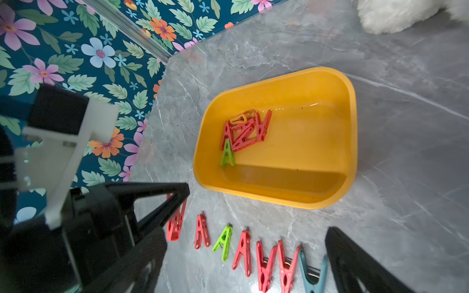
### If the gripper moves 280 millimeters straight forward, do its fingertips overshoot the position level with the green clothespin located at column 223, row 239? Answer yes or no.
yes

### The gripper stays where it is. In which sideways direction in the picture should the green clothespin located at column 223, row 239 be moved to line up with it?
right

### In the photo, does the red plastic clothespin located at column 264, row 266 sit to the right or to the left of the fingertips?
right

### Will moving the gripper forward by 56 millimeters overshoot the red plastic clothespin located at column 264, row 266 at the fingertips? Answer yes or no.
no

